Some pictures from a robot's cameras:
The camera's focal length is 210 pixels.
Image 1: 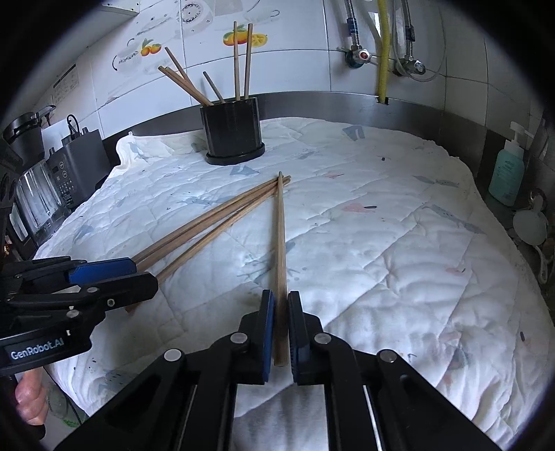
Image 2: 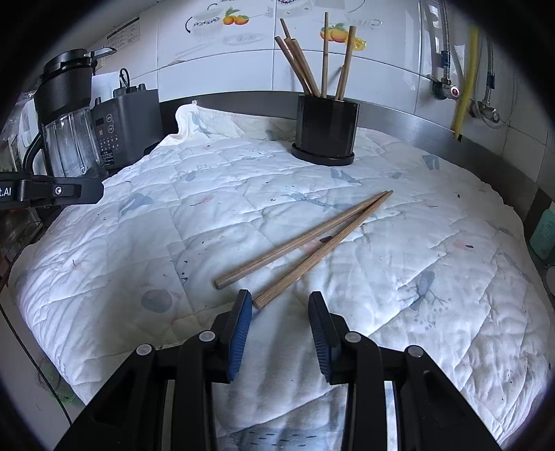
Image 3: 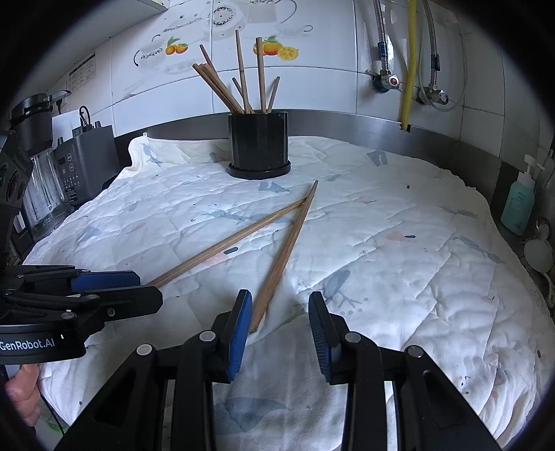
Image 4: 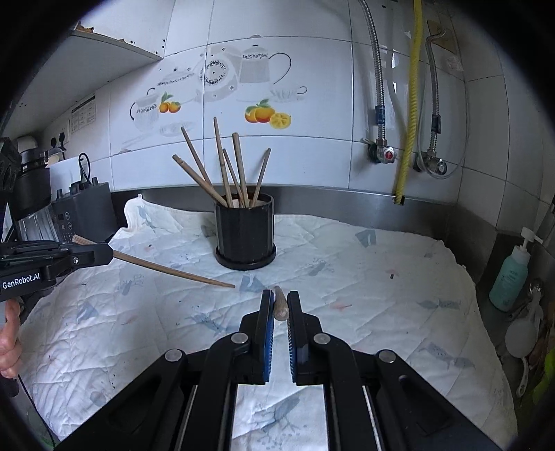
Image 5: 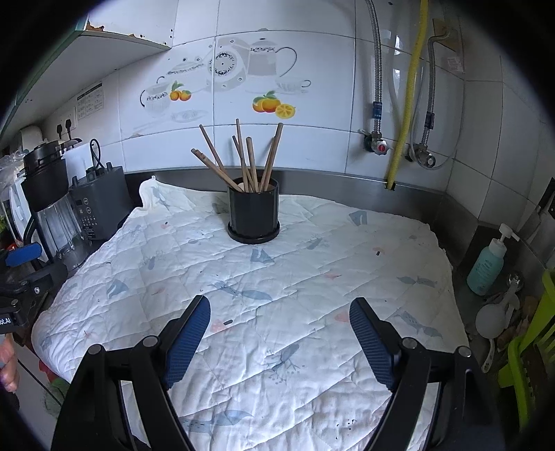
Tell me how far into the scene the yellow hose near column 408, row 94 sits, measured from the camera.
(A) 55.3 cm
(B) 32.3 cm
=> B
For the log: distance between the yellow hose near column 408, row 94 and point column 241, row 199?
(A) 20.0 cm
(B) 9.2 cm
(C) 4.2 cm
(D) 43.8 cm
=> D
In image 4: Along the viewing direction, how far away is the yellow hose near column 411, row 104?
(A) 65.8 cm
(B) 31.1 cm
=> B
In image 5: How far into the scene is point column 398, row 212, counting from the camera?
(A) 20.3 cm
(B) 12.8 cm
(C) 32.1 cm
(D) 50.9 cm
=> D
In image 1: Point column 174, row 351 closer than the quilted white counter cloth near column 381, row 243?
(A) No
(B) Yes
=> B
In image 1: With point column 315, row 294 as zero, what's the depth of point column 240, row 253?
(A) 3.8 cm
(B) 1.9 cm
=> A
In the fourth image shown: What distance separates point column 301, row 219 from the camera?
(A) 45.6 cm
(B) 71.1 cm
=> A
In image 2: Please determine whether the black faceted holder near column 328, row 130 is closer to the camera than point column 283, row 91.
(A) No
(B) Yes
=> B
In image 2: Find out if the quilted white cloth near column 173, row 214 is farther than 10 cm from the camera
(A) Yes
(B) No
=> A
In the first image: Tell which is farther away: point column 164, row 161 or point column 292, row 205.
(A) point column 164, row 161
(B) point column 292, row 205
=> A
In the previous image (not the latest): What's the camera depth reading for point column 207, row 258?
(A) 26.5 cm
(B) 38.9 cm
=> B
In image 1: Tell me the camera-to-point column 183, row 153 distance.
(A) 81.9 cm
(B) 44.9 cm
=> B
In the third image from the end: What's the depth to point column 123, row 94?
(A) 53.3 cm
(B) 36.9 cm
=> B
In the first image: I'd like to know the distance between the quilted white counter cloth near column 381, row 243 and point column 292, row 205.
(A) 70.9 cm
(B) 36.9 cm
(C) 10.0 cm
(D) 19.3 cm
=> C
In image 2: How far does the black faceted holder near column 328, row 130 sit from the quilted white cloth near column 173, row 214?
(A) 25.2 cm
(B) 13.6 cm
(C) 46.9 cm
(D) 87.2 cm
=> A
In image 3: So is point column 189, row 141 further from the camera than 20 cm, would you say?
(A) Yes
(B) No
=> A
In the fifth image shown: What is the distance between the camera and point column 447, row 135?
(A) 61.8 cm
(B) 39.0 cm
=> B
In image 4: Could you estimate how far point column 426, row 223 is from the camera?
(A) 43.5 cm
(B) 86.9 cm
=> A
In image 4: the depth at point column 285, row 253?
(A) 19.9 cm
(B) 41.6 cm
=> B
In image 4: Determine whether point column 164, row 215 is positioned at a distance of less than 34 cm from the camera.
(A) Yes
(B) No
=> B
